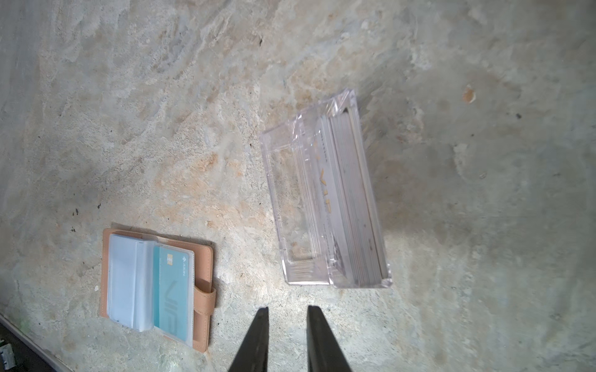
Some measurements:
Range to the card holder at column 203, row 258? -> 22.2 centimetres
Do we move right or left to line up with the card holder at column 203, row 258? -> Left
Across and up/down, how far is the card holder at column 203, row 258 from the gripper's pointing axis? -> 9.1 centimetres to the left; 6.5 centimetres down
